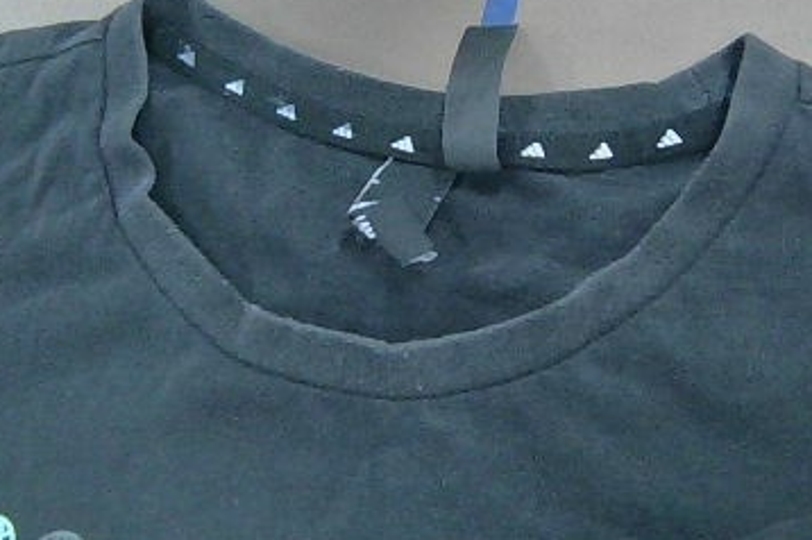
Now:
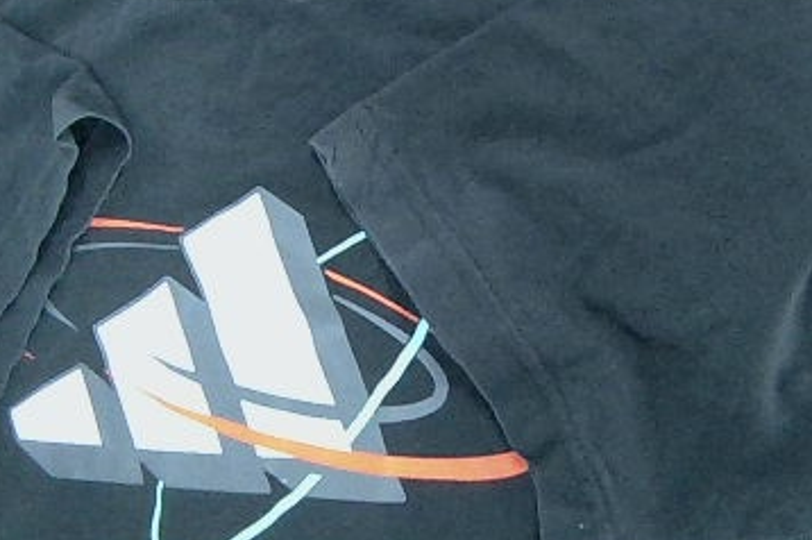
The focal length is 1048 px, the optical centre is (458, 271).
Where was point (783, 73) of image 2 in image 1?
out of view
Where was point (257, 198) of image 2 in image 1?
out of view
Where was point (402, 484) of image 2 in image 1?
out of view
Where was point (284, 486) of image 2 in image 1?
out of view
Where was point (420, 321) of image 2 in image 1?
out of view
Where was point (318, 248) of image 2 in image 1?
out of view
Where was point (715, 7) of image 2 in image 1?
out of view
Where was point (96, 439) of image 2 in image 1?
out of view
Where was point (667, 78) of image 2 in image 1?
out of view
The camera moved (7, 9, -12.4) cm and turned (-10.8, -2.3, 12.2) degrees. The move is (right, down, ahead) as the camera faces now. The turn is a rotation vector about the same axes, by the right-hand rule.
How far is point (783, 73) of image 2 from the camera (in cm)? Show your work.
Match in image 1: out of view, so can't triangulate
Depth by eye ≈ 34.4 cm
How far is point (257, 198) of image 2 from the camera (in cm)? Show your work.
Match in image 1: out of view, so can't triangulate
Depth by eye ≈ 39.9 cm
